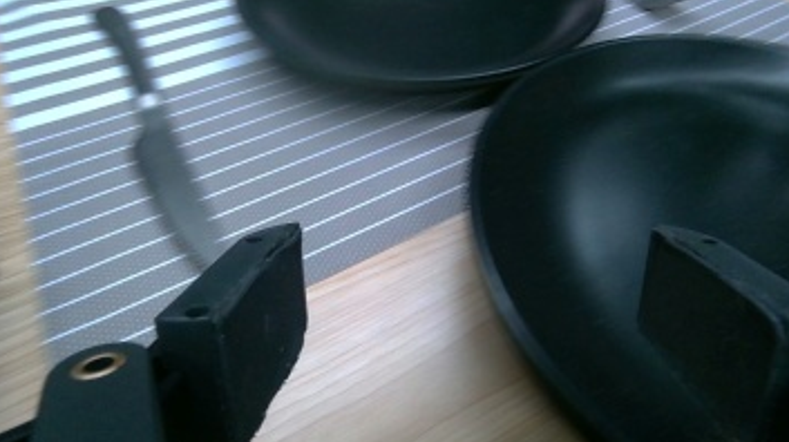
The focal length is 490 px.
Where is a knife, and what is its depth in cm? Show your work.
Pixel: (170, 186)
Opposite edges: (135, 145), (170, 131)
Size in pixels = √((170 − 135)² + (145 − 131)²) = 38 px
Physical size ≈ 1.6 cm
Distance from the camera = focal length × physical size / size in pixels = 490 × 1.6 / 38 = 20.6 cm
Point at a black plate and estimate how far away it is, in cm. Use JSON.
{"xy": [407, 23], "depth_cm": 28.2}
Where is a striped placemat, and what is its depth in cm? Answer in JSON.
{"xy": [336, 159], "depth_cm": 22.0}
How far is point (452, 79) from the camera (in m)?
0.215
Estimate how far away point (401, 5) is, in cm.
29.4
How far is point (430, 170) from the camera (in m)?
0.218
